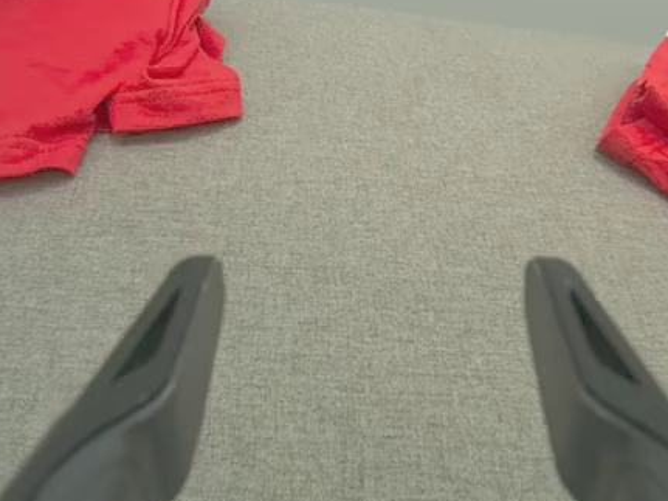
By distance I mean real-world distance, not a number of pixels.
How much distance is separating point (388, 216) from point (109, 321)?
11.0 cm

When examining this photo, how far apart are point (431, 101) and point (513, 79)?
2.45 inches

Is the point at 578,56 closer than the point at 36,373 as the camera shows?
No

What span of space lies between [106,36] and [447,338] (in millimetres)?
187

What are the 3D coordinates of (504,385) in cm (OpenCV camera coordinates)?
(5.5, 4.3, 24.3)

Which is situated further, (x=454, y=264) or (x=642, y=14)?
(x=642, y=14)

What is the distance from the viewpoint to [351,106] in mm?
345

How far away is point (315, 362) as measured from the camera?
0.784ft

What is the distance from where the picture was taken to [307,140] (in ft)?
1.05

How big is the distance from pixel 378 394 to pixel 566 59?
28.0 centimetres

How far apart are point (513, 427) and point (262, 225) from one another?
11.2cm

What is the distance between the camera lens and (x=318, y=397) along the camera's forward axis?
0.758 feet

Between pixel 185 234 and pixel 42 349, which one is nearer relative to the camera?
pixel 42 349

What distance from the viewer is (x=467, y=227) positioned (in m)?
0.29

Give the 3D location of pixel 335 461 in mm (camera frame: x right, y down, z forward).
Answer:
(1, 61, 218)

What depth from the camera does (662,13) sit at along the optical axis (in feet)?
2.50

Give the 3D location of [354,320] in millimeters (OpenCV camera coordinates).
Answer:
(7, 23, 252)

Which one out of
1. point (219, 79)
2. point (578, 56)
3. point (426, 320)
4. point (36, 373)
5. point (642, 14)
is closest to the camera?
point (36, 373)

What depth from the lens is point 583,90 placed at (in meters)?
0.40

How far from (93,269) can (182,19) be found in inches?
5.22

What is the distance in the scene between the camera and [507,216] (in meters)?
0.30

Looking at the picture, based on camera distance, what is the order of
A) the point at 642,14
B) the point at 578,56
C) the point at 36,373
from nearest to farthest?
the point at 36,373
the point at 578,56
the point at 642,14

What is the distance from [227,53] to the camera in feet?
1.22
